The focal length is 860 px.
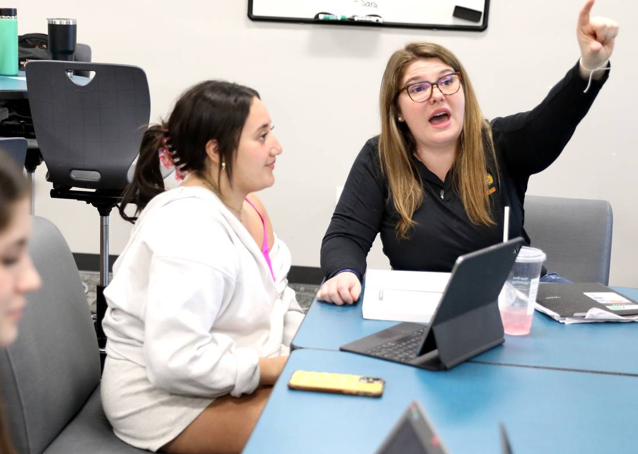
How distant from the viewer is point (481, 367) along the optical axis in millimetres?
1489

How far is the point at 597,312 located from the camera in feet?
5.82

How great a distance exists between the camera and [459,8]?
3.83 metres

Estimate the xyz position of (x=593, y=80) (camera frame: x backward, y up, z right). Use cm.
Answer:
(-208, 36, 67)

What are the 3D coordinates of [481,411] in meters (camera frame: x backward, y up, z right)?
(-1.31, -0.28, 0.25)

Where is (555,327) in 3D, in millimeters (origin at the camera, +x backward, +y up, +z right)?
(-1730, -205, 482)

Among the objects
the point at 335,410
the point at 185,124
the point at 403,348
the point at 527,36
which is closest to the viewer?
the point at 335,410

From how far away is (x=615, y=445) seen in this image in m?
1.21

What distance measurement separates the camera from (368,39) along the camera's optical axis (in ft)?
13.0

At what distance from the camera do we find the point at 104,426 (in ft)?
5.60

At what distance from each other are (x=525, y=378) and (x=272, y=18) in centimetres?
284

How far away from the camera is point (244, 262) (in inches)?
68.0

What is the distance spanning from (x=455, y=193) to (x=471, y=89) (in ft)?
0.94

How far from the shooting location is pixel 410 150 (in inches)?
88.9

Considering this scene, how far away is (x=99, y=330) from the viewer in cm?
300

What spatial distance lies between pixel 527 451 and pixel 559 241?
142 cm

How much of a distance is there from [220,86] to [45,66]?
1122 millimetres

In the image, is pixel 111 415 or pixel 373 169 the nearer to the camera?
pixel 111 415

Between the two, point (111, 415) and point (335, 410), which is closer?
point (335, 410)

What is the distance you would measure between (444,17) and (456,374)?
8.87 feet

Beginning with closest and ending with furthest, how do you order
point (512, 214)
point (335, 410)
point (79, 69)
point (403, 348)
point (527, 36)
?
point (335, 410) < point (403, 348) < point (512, 214) < point (79, 69) < point (527, 36)

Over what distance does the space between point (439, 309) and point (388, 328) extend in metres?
0.28

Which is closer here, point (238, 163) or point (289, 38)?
point (238, 163)
